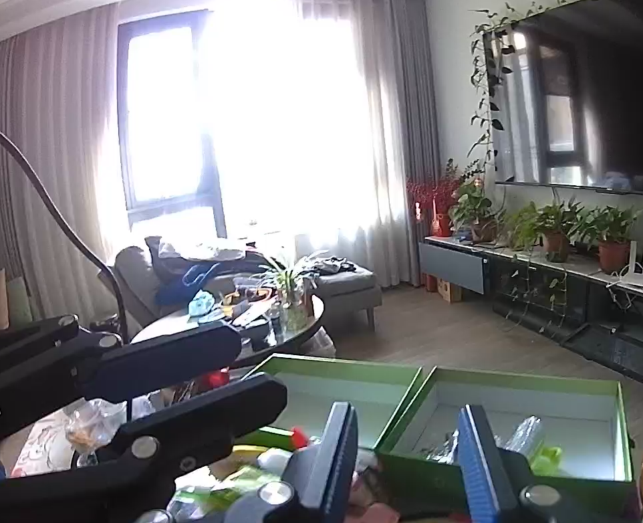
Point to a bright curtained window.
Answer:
[246, 118]

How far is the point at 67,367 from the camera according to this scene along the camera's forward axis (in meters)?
0.12

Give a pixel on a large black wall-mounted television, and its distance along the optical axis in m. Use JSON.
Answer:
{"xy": [640, 85], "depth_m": 1.150}

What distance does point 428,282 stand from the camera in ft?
9.38

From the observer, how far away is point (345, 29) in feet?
8.66

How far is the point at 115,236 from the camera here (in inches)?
96.93

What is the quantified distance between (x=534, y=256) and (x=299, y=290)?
1.18m

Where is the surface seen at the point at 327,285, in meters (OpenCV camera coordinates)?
(0.029, 0.121, 2.113)

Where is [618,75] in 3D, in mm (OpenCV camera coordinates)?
(1163, -839, 1245)

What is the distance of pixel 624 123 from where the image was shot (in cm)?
128.5

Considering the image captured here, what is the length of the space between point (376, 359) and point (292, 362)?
132.2cm

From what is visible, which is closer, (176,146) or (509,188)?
(509,188)

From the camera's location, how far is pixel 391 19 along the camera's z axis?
265.2 centimetres

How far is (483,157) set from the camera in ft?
7.55

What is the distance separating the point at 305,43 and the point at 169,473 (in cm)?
299.5

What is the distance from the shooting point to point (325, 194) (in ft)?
9.33

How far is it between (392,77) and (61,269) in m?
2.62

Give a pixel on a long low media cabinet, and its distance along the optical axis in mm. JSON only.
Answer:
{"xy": [607, 285], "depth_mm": 1315}

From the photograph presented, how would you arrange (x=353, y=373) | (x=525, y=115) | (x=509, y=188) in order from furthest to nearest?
(x=509, y=188) → (x=525, y=115) → (x=353, y=373)

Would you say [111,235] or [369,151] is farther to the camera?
[369,151]
